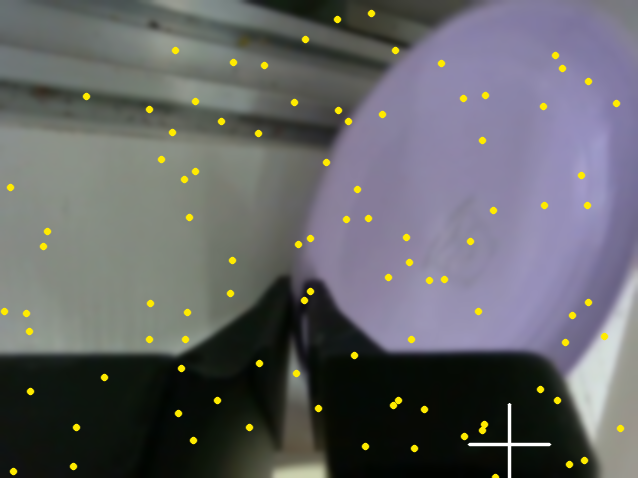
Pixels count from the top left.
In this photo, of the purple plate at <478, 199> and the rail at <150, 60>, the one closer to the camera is the rail.
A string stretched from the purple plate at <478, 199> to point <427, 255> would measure 1.4 inches.
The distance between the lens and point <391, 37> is 6.6 inches.
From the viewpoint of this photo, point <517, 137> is 6.9 inches away.
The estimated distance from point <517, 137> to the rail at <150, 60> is 6.0 inches.
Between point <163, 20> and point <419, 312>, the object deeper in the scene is point <419, 312>.
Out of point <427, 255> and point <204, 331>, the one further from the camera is point <427, 255>.
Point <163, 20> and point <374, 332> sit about 5.5 inches from each other.
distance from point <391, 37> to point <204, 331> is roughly 5.7 inches
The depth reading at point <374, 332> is 6.6 inches.
